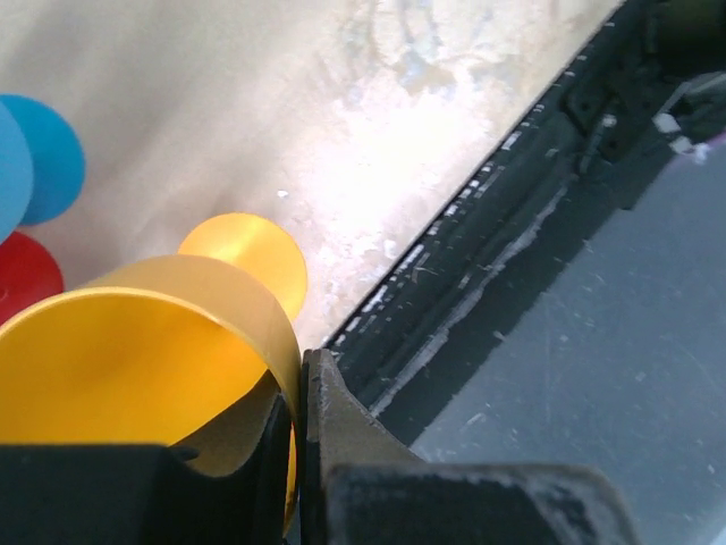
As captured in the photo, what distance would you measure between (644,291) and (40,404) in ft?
1.51

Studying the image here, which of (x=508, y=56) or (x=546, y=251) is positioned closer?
(x=508, y=56)

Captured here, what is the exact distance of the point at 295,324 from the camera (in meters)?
0.35

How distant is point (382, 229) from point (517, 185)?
112 mm

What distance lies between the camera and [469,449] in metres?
0.42

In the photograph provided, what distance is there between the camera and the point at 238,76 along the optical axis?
0.30 meters

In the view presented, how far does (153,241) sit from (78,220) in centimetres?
4.6

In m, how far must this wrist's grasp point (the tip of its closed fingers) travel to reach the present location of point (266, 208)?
0.20

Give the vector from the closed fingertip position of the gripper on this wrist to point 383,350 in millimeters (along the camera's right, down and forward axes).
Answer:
(32, 33, 228)

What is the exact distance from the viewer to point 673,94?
40.0cm

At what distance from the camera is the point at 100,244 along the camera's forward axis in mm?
299

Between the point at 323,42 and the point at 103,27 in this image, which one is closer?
the point at 103,27

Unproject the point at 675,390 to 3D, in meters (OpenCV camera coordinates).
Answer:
(0.299, 0.113, 0.482)

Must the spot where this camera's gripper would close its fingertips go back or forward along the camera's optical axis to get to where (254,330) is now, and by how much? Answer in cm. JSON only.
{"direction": "back", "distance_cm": 3.7}

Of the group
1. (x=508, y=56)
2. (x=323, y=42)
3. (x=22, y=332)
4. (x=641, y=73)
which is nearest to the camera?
(x=22, y=332)

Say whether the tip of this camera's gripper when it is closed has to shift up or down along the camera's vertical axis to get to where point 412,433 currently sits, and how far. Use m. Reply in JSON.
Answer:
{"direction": "down", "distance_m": 0.104}

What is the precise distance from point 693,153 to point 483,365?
9.83 inches

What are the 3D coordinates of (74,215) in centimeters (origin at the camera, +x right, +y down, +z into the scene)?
(-17.9, -3.6, 29.0)

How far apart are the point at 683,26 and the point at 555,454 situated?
35.5cm

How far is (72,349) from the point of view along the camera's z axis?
127mm

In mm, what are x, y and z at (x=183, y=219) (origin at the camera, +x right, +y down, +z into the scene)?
(-118, -34, 312)

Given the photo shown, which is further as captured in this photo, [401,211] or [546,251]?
[546,251]

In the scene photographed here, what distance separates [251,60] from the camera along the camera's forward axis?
11.96 inches

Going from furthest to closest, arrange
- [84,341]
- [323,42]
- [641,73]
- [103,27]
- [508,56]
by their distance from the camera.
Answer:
[641,73]
[508,56]
[323,42]
[103,27]
[84,341]

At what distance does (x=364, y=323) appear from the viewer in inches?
14.43

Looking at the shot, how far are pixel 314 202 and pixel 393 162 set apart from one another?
63mm

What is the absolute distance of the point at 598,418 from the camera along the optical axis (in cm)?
45.9
